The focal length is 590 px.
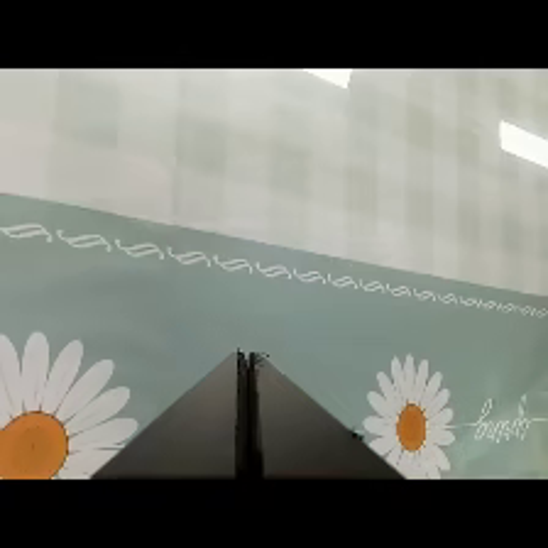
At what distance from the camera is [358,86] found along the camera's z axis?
0.498m

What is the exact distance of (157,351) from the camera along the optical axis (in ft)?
1.178

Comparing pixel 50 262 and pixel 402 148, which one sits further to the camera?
pixel 402 148

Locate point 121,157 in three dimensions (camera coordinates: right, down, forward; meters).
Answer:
(-0.081, -0.076, 0.355)

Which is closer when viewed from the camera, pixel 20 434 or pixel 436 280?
pixel 20 434

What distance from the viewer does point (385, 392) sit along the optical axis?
48.4cm

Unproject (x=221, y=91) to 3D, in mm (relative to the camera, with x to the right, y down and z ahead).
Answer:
(-23, -133, 407)

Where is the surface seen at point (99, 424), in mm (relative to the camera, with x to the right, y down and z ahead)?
(-88, 80, 331)

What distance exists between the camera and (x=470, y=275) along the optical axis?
578mm

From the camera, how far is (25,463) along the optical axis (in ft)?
1.000

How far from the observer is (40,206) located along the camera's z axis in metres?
0.322

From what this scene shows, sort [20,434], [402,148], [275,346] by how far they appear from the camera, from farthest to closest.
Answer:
[402,148]
[275,346]
[20,434]

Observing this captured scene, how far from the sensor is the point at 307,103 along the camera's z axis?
458mm

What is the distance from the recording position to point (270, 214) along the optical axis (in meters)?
0.425

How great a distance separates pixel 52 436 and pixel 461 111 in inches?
19.44

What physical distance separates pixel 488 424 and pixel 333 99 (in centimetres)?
34.4

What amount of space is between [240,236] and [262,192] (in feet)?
0.130

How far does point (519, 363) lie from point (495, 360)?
47 millimetres

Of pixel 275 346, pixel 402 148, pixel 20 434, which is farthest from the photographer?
pixel 402 148

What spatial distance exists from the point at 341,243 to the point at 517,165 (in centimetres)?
30.7

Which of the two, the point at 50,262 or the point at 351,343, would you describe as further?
the point at 351,343

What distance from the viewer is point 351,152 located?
1.592ft

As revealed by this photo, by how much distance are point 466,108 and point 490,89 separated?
0.197 ft
